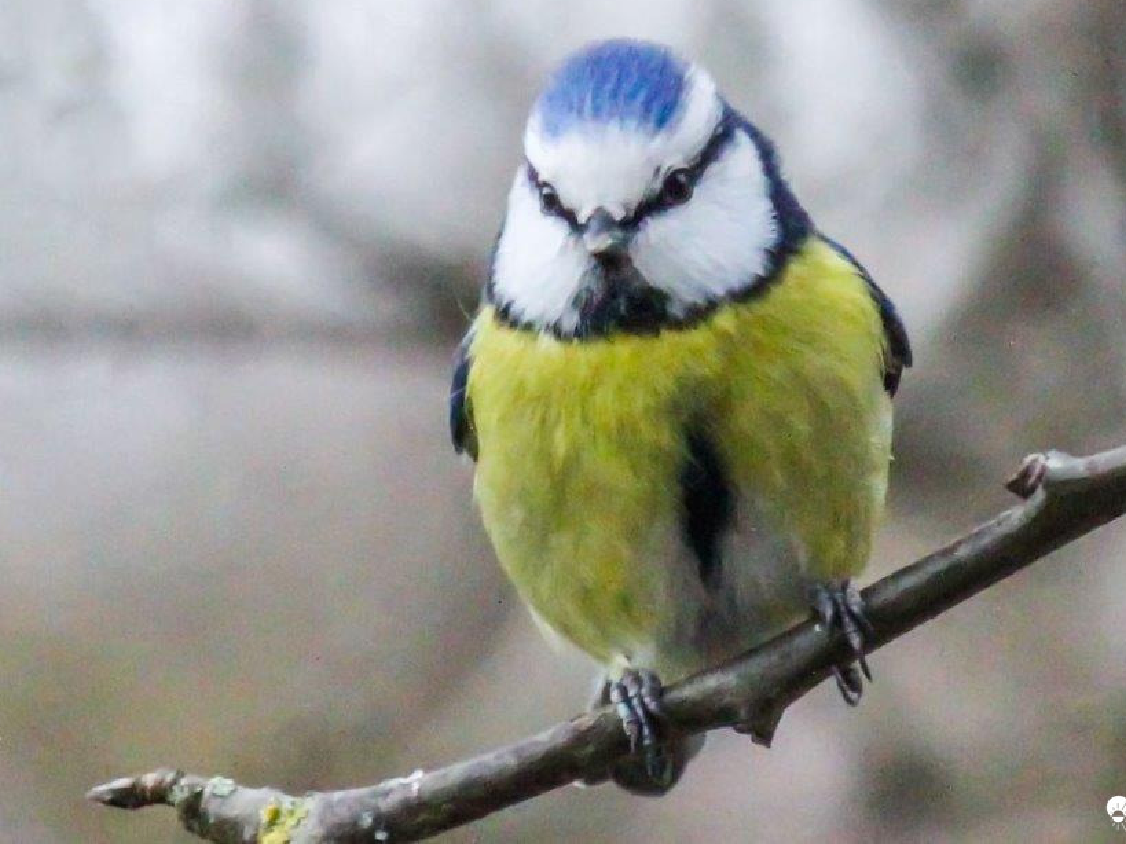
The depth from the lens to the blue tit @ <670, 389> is 24.5 centimetres.
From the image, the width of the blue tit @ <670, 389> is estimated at 5.0 centimetres.
